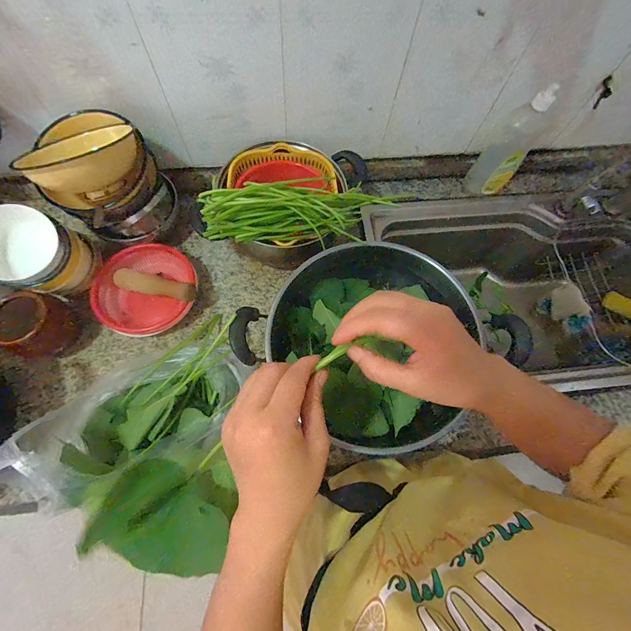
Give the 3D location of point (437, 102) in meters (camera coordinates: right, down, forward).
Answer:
(0.239, -0.420, 0.613)

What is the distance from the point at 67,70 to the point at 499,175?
2.729ft

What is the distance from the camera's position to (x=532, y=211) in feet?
2.521

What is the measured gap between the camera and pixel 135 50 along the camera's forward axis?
46.9 centimetres

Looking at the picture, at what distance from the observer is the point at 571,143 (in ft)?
2.851

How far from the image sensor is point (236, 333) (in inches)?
17.67

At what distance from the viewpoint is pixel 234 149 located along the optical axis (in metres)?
0.633

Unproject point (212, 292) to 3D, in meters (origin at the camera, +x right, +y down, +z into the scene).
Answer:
(-0.204, -0.046, 0.619)

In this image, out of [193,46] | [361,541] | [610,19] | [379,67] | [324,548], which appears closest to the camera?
[361,541]

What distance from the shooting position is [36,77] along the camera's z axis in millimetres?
482

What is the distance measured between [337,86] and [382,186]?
0.801ft

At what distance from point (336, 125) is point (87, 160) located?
434mm

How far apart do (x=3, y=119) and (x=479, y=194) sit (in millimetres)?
934

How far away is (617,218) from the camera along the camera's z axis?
2.509 feet

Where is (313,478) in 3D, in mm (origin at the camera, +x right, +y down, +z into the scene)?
(-1, 113, 215)

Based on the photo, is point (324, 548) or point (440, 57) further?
point (440, 57)

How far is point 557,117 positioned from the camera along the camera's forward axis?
32.77 inches

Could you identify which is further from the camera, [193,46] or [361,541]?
[193,46]

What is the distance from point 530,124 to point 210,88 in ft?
2.023

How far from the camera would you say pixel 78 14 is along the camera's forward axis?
422mm

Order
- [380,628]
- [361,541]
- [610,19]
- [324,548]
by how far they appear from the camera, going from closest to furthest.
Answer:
[380,628] < [361,541] < [324,548] < [610,19]

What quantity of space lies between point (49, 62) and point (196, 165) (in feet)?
0.827

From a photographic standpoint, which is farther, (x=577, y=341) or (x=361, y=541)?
(x=577, y=341)
